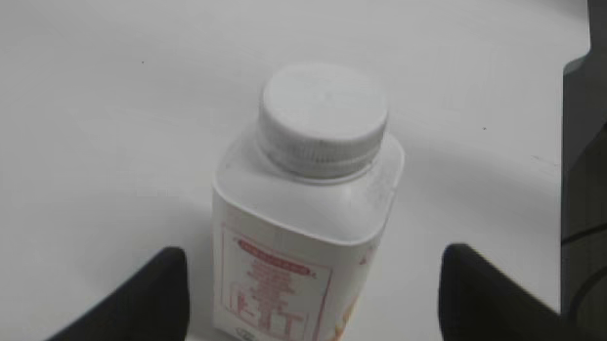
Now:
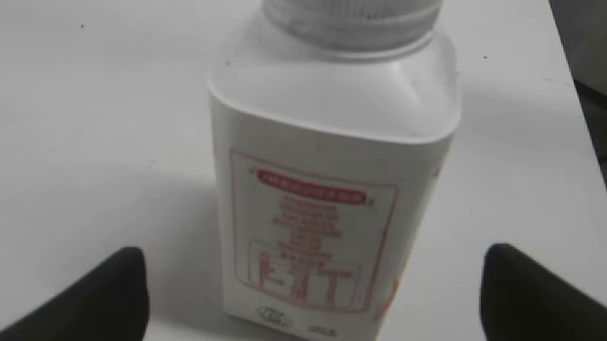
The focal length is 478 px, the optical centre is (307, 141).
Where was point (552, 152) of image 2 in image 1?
[519, 228]
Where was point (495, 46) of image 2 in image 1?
[494, 120]
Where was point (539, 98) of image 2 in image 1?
[522, 175]
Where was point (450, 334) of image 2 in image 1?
out of view
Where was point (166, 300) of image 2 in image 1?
hidden
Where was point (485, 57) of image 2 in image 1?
[482, 130]
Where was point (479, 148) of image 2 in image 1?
[453, 216]
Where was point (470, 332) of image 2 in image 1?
out of view
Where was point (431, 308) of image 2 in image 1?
out of view
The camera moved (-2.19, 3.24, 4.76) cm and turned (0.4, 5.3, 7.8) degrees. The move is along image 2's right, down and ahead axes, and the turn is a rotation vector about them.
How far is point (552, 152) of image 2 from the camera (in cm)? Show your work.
Match in image 1: (519, 228)
Lens distortion: small
With the camera's turn undone = (519, 228) rotated by (-0.4, -5.3, -7.8) degrees = (478, 203)
Disparity in x = 478 - 552 = -74 px
Pixels from centre = 478 - 307 = 171 px
Depth = (focal length × move right - pixels from centre × move ahead) / disparity = (478 × (-2.19) - 171 × 4.76) / (-74) = (-1046.82 - 813.96) / (-74) = -1860.78 / (-74) = 25.1 cm
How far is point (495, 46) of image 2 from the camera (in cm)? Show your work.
Match in image 1: (494, 120)
Lens distortion: small
With the camera's turn undone = (494, 120) rotated by (-0.4, -5.3, -7.8) degrees = (441, 102)
Disparity in y = 102 - 46 = 56 px
Pixels from centre = 102 - 141 = -39 px
Depth = (focal length × move down - pixels from centre × move ahead) / disparity = (478 × 3.24 - (-39) × 4.76) / 56 = (1548.72 - (-185.64)) / 56 = 1734.36 / 56 = 31.0 cm
